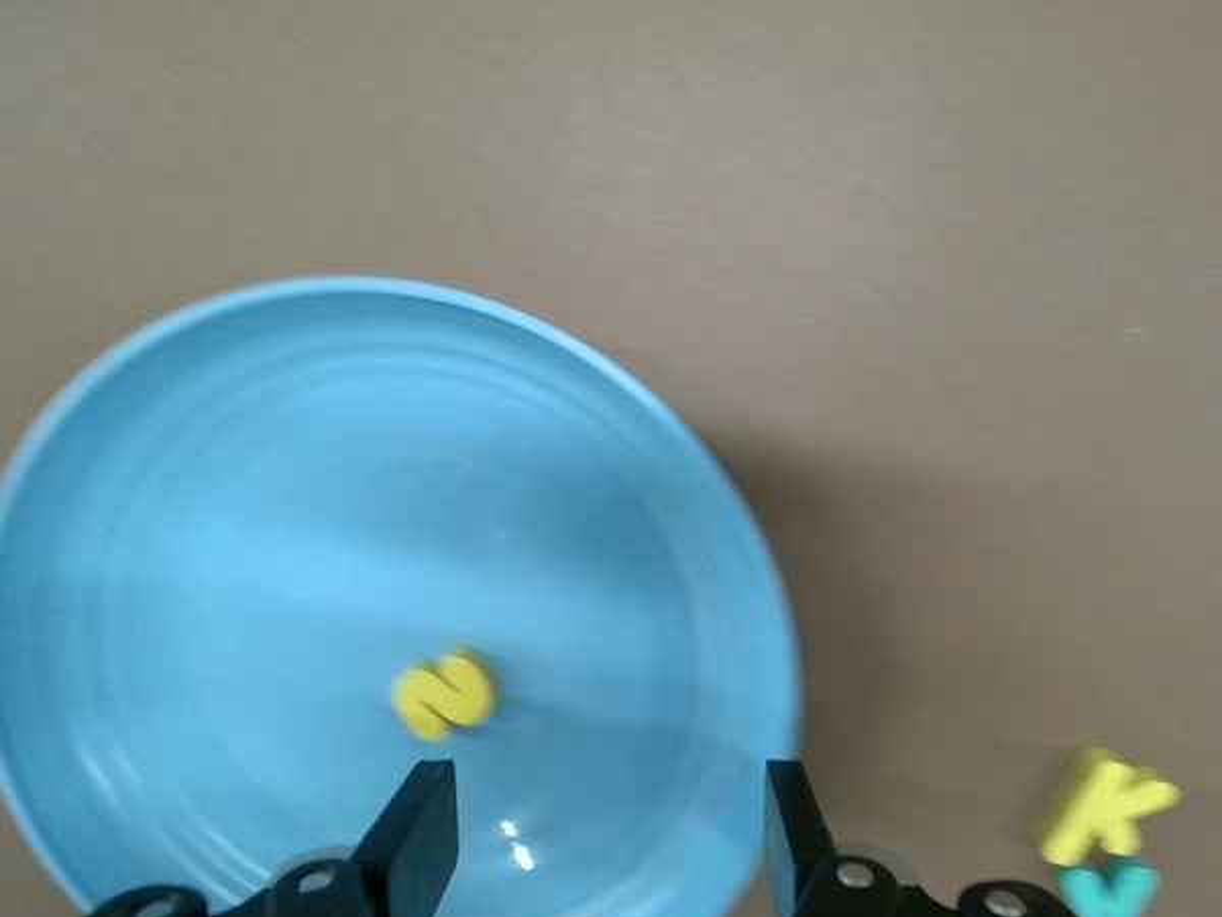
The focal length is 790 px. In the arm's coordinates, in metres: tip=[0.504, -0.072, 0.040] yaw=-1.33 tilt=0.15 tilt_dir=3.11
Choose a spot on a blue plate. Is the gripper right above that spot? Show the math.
Blue plate: pixel (318, 483)
Spot straight below the gripper: (625, 695)
Gap right in the image ≈ -0.077 m
Gap up in the image ≈ 0.057 m
Image right, in the arm's axes = (cos(yaw), sin(yaw)) = (cos(-1.33), sin(-1.33)) = (0.238, -0.971)
Image up, in the arm's axes = (-sin(yaw), cos(yaw)) = (0.971, 0.238)
Move = gap right × image right + gap up × image up = -0.077 × (0.238, -0.971) + 0.057 × (0.971, 0.238) = (0.037, 0.088) m
New position = tip + move = (0.504, -0.072) + (0.037, 0.088) = (0.541, 0.016) m
Length of the move = √(0.037² + 0.088²) = 0.095 m
Lined up (within 0.02 m)? 0.095 ≥ 0.02, so no
